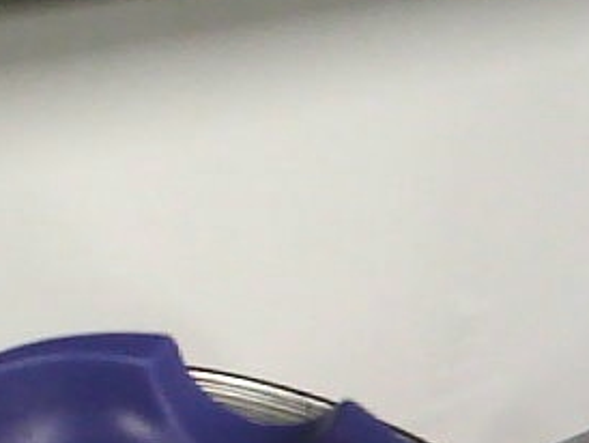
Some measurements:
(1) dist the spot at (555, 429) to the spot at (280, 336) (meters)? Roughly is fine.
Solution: Roughly 0.21 meters in a straight line.
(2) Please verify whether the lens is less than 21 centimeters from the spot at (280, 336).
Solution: no
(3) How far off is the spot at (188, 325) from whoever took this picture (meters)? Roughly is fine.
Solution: The depth is 0.43 meters.
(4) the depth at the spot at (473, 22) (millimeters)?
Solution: I'd estimate 452 millimeters.
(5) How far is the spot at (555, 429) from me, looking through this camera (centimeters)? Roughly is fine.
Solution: Depth: 59 centimeters.
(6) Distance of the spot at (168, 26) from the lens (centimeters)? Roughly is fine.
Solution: 37 centimeters from the camera.
